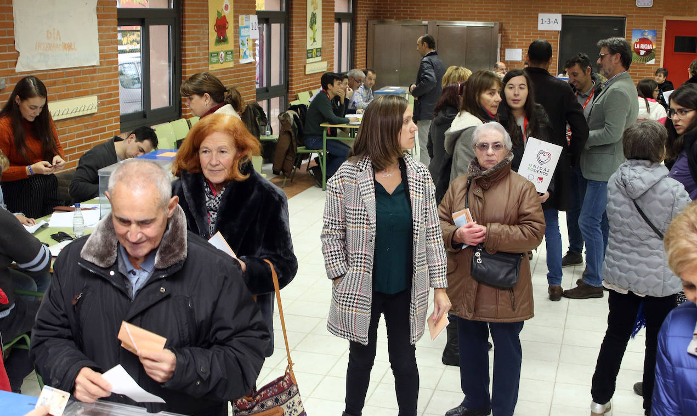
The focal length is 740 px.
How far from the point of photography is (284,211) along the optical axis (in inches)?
119

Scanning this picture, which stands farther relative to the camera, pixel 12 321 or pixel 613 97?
pixel 613 97

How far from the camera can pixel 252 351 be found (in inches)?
83.5

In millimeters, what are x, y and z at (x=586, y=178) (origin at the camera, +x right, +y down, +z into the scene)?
(1774, -223, 5536)

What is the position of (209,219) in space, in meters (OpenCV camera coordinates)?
(-0.56, 0.05, 2.98)

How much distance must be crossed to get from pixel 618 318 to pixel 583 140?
2012 millimetres

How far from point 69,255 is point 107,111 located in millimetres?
5444

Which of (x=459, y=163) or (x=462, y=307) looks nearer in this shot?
(x=462, y=307)

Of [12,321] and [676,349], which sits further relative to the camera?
[12,321]

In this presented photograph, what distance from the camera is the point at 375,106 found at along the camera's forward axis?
322 centimetres

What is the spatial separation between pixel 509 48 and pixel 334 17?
3.76m

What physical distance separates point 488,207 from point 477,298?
0.43m

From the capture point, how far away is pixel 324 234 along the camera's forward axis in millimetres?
3255

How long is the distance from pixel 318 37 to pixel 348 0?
2.33 meters

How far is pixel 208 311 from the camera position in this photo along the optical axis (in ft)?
6.75

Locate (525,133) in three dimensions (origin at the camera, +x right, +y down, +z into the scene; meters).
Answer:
(1.14, -0.48, 4.76)

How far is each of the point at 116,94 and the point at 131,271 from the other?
565cm

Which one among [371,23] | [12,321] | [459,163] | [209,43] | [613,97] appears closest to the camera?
[12,321]

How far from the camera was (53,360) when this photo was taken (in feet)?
6.52

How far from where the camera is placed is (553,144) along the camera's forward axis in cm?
455

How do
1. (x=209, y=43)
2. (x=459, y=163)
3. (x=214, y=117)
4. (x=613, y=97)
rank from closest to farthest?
(x=214, y=117) < (x=459, y=163) < (x=613, y=97) < (x=209, y=43)

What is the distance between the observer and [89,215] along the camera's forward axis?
474cm

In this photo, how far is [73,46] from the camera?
6.53m
